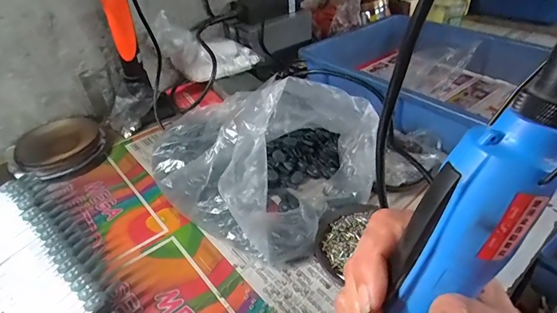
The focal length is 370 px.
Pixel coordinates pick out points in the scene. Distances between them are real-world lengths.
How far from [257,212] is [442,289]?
246 mm

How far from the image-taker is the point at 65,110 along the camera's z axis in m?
0.617

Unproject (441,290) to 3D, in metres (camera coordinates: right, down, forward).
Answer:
(0.066, 0.054, 0.149)

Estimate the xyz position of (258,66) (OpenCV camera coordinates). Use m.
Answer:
(-0.041, -0.181, 0.737)

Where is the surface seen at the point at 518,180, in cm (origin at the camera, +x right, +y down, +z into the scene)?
(7.9, 0.8, 12.1)

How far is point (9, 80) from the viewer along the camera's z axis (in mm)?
548

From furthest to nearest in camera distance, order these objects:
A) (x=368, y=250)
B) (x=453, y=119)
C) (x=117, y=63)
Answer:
(x=117, y=63)
(x=453, y=119)
(x=368, y=250)

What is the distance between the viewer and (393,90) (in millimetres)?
216

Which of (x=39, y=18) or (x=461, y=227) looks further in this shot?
(x=39, y=18)

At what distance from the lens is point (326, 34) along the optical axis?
0.850 meters

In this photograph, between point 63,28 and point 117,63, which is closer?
point 63,28

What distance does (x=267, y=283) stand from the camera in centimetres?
36.8

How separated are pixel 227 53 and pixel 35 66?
11.94 inches

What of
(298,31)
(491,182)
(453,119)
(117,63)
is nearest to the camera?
(491,182)

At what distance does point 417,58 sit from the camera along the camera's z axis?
77.4 centimetres

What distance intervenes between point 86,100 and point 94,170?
15.2cm

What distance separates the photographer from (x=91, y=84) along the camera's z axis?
23.56 inches

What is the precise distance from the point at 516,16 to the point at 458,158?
1.137m

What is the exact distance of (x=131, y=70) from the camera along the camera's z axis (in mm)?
647

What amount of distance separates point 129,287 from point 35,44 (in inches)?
16.12

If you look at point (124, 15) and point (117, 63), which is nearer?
point (124, 15)

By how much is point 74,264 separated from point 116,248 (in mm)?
62

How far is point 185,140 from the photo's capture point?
0.505 m
